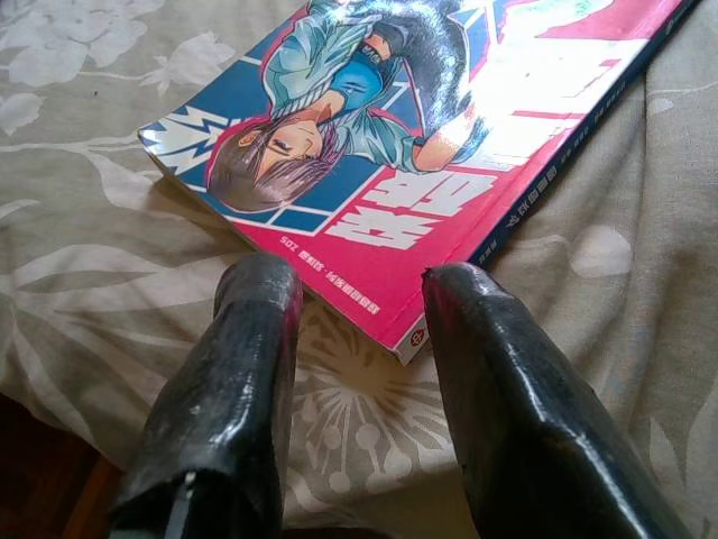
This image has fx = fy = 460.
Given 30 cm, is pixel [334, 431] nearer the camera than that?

yes

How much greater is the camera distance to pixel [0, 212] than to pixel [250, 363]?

16.7 cm

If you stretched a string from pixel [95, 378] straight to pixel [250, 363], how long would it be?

16.7 cm

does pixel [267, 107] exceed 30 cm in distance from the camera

no

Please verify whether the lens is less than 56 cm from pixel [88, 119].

yes

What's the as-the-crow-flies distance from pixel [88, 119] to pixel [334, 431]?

21.5 cm

